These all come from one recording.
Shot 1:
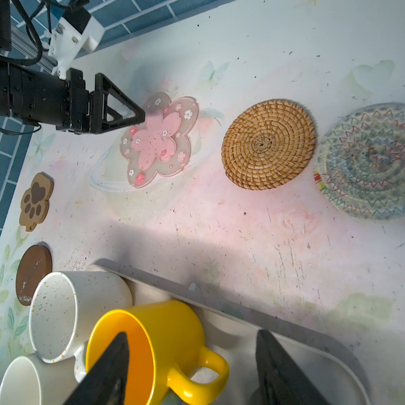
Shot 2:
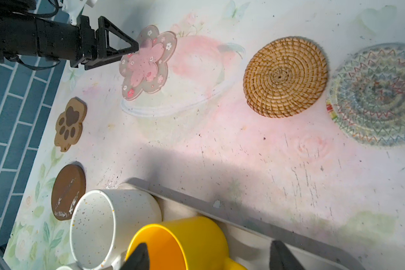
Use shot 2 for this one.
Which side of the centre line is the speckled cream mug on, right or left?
left

